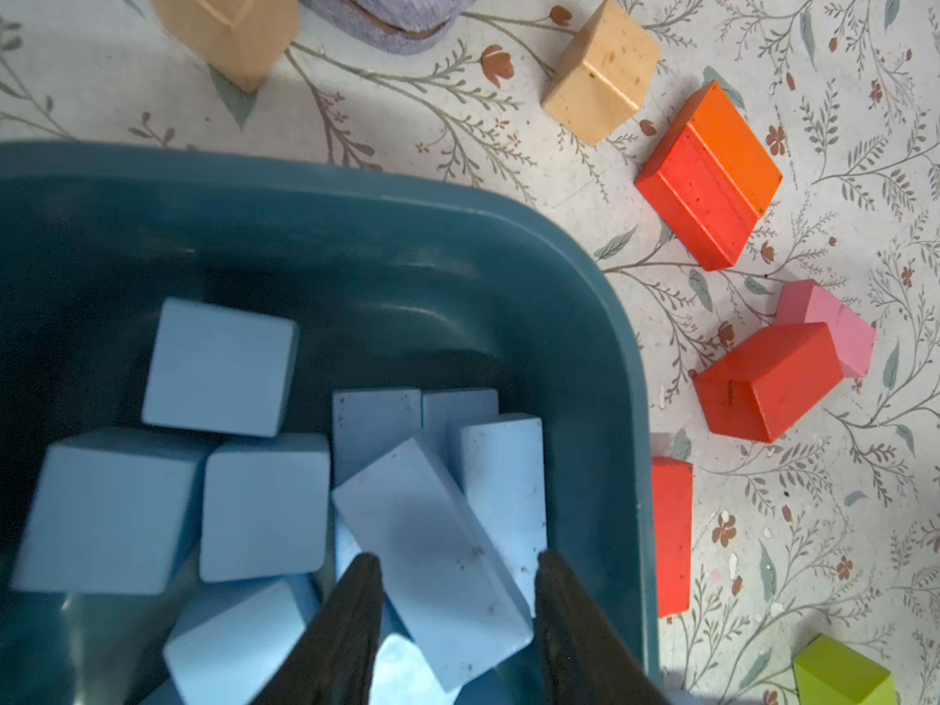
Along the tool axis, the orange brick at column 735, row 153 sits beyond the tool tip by 133 mm.
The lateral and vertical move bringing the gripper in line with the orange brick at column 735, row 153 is 121 mm to the right and 82 mm up.
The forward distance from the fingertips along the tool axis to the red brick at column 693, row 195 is 117 mm.
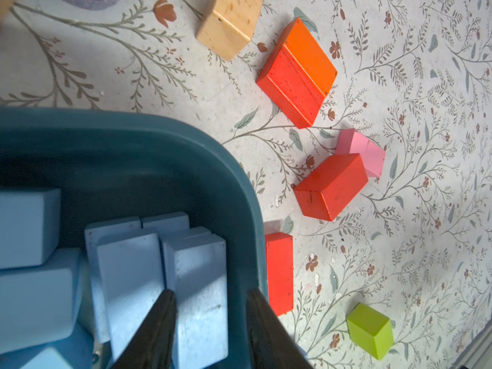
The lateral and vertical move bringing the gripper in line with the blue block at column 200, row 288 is 8 mm to the left and 2 mm up.
